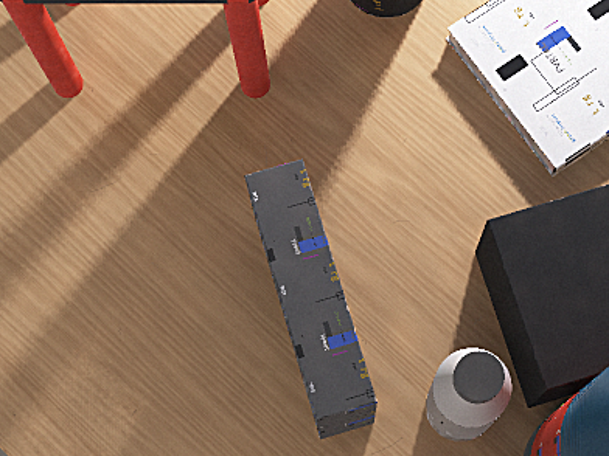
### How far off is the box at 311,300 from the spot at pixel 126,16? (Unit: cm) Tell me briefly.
approx 30.0 cm

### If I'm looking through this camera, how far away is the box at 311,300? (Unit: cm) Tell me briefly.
76.5 cm or so.

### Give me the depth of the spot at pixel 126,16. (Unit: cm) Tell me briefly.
About 93.9 cm from the camera.

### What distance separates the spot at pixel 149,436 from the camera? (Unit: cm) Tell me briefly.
85.0 cm.

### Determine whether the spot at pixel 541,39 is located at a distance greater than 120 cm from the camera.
No.

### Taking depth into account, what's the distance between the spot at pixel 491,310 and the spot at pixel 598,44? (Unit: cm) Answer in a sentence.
They're about 21.4 cm apart.

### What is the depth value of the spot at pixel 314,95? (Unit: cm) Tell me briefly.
91.7 cm.

